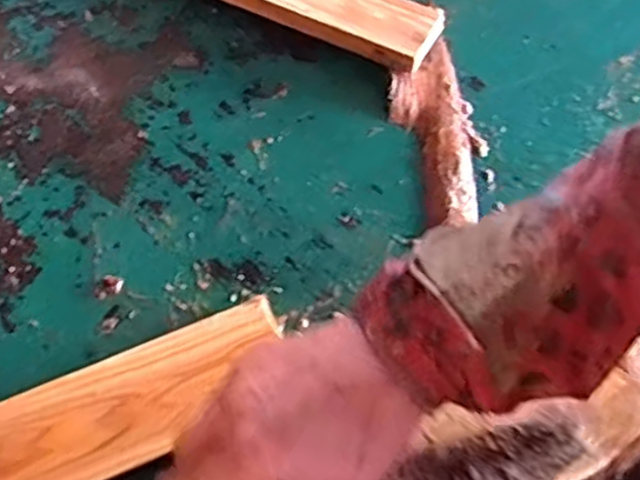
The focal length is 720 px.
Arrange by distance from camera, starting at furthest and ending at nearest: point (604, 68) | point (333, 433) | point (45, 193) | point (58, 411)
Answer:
point (604, 68), point (45, 193), point (58, 411), point (333, 433)

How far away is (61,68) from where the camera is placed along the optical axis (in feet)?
1.990

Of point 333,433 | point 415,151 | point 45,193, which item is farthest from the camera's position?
point 415,151

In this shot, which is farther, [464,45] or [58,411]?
[464,45]

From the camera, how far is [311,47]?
651 mm

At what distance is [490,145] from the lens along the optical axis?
64.1 cm

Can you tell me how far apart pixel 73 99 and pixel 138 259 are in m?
0.162

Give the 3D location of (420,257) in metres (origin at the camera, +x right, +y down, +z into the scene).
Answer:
(0.046, 0.007, 0.369)

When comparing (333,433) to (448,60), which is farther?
(448,60)

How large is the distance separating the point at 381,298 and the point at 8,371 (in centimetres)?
28.9

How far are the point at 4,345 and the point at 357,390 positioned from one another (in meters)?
0.293

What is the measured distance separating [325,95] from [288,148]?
6.2 centimetres

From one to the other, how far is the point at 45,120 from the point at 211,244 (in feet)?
0.601

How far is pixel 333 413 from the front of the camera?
34.2 cm

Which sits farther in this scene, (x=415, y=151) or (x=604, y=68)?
(x=604, y=68)

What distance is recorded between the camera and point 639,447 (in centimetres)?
52.9

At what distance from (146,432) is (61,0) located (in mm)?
409

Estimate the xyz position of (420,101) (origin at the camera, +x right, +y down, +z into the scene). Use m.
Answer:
(0.083, -0.121, 0.642)

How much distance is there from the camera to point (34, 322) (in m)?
0.515

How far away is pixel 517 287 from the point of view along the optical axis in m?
0.351

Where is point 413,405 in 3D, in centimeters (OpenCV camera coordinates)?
(3.8, 7.2, 34.7)

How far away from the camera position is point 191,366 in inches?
19.67

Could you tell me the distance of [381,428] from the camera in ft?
1.127
